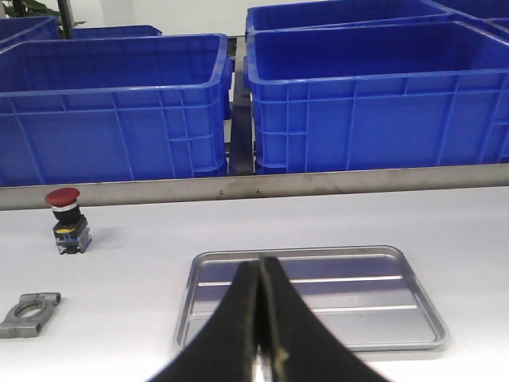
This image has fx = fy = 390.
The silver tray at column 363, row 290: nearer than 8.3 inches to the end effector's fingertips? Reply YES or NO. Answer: NO.
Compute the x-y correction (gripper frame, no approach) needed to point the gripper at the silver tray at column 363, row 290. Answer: Right 4.2 inches, down 6.8 inches.
